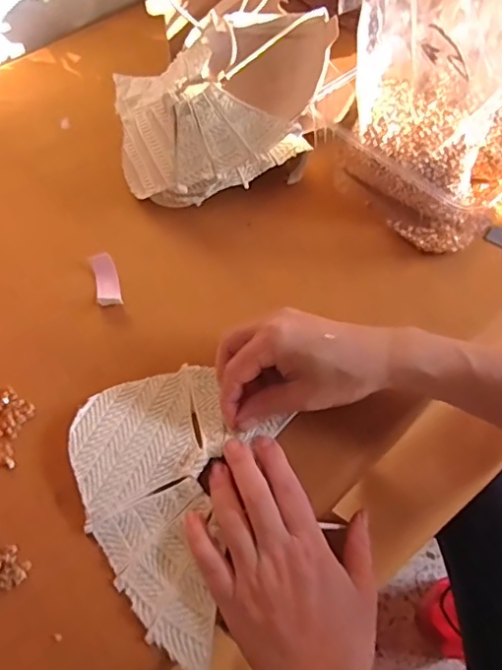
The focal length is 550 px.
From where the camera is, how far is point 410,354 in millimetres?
354

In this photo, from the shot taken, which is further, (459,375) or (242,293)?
(242,293)

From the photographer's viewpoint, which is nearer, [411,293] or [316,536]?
[316,536]

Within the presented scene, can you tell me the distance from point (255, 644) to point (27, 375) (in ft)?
0.830

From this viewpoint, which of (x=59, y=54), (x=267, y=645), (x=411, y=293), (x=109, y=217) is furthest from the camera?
(x=59, y=54)

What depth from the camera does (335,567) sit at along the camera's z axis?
13.70 inches

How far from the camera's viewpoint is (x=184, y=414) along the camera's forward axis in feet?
1.359

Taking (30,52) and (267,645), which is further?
(30,52)

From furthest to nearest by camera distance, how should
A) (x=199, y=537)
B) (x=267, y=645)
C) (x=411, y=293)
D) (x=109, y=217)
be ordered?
(x=109, y=217) → (x=411, y=293) → (x=199, y=537) → (x=267, y=645)

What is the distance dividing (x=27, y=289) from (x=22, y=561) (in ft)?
0.702

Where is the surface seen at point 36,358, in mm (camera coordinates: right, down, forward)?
(-166, 17, 447)

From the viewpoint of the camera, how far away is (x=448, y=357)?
348 mm

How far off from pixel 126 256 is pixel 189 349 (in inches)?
4.13

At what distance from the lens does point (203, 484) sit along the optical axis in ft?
1.264

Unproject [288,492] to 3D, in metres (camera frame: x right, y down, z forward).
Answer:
(0.026, 0.102, 0.367)

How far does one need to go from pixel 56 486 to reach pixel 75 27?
0.561m

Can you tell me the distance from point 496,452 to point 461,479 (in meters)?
0.040

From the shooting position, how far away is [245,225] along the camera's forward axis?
0.500 meters

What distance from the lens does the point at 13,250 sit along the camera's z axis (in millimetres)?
500

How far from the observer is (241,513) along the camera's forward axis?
356 millimetres

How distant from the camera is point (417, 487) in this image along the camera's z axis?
0.511 m

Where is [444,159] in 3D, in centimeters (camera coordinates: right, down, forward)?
(16.3, -14.9, 44.4)

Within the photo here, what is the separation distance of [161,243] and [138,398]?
0.144 metres
